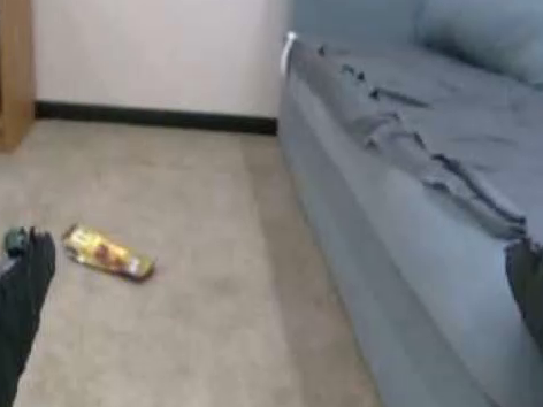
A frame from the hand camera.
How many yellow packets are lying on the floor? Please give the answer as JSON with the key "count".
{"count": 1}
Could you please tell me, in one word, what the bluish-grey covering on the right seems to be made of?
Fabric
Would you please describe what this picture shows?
A shiny yellow packet lies on a beige floor beside a bluish-grey piece of furniture draped with dark grey cloth, with dark gripper parts visible at the left and right edges.
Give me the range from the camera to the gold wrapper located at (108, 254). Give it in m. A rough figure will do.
Approximately 1.1 meters
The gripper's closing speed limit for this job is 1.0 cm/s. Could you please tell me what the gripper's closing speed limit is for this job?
The gripper's closing speed limit for this job is 1.0 cm/s.
